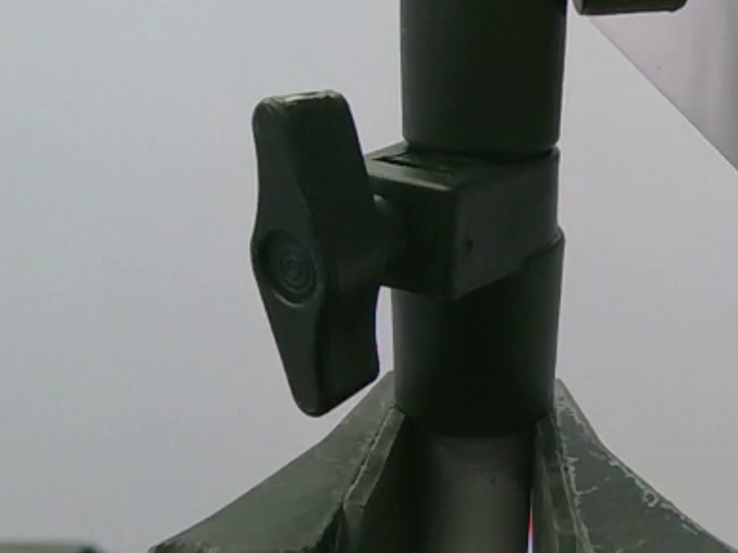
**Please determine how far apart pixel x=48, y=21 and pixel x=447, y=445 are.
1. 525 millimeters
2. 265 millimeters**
1. 525 millimeters

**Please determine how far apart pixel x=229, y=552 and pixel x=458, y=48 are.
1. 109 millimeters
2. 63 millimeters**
2. 63 millimeters

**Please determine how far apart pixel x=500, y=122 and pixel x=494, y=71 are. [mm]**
6 millimeters.

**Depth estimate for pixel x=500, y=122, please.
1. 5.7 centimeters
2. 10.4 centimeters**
2. 10.4 centimeters

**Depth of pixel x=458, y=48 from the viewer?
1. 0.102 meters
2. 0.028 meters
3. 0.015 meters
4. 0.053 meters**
1. 0.102 meters

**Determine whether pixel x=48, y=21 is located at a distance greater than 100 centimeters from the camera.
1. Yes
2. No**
2. No

